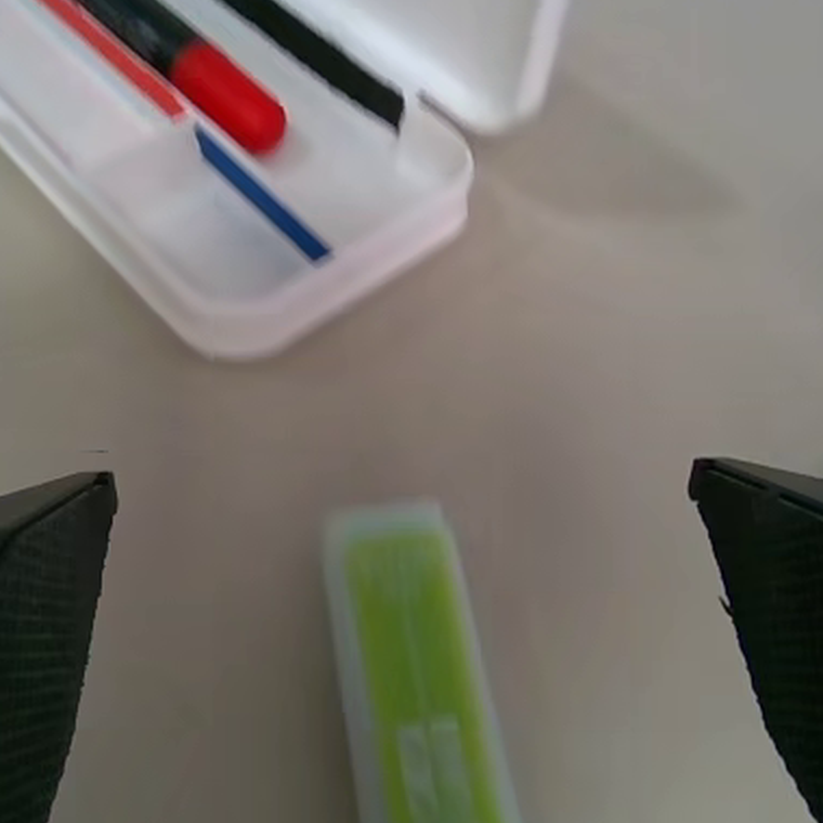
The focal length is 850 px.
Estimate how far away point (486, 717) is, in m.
0.16
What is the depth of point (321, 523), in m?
0.18
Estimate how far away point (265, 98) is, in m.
0.23
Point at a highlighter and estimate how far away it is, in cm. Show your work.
Position in the image: (429, 730)
Endpoints: (349, 738), (495, 717)
Size in the image = √((495 − 349)² + (738 − 717)²) = 148 px
Physical size ≈ 2.7 cm
Distance = focal length × physical size / size in the image = 850 × 2.7 / 148 = 15.5 cm
